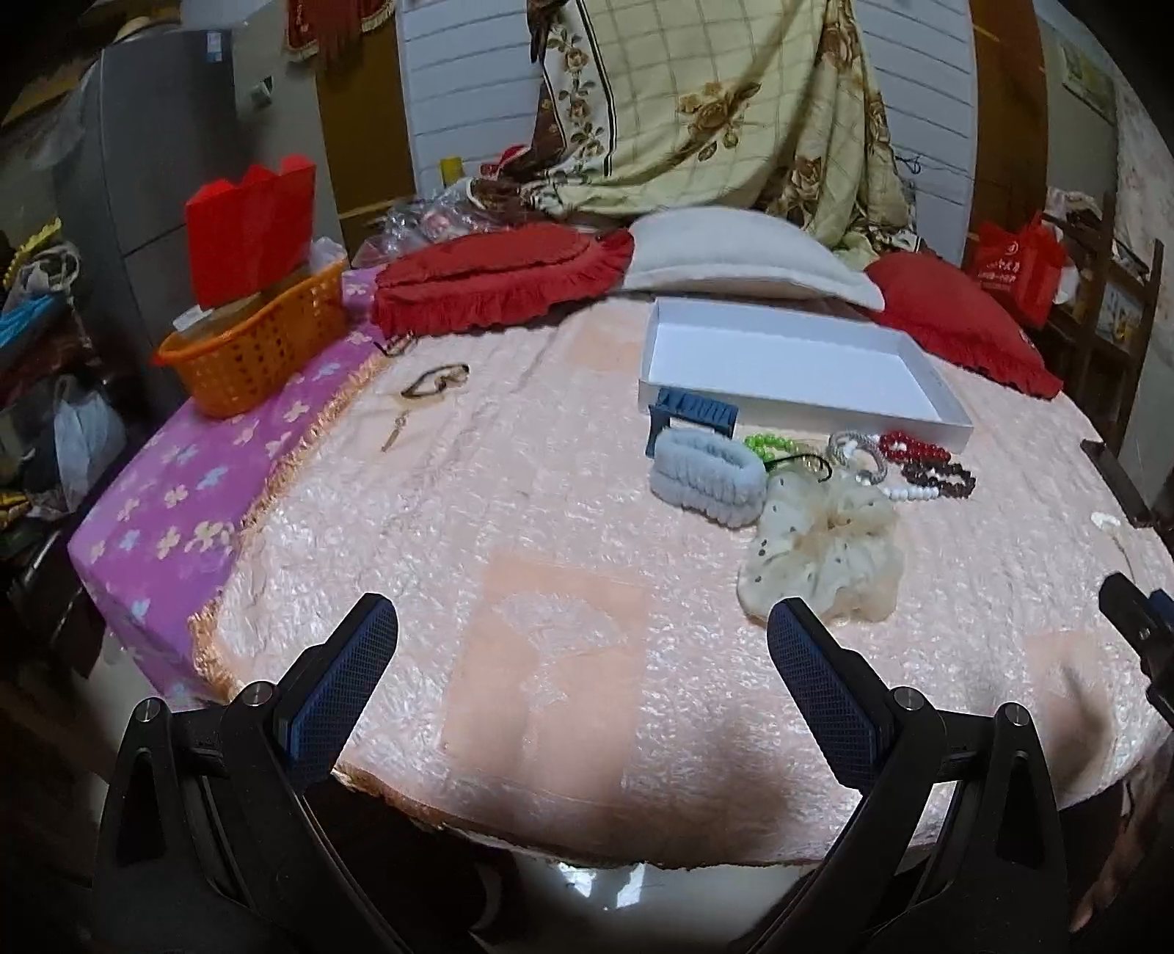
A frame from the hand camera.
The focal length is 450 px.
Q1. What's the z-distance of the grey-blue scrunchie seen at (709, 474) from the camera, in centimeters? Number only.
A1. 27.4

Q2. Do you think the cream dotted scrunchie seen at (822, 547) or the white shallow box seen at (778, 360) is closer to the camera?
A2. cream dotted scrunchie

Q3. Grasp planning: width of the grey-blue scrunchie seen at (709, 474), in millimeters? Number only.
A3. 53

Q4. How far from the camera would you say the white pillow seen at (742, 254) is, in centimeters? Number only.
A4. 53.6

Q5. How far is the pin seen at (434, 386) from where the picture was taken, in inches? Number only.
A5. 17.9

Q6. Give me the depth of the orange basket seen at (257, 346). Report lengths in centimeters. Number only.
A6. 44.4

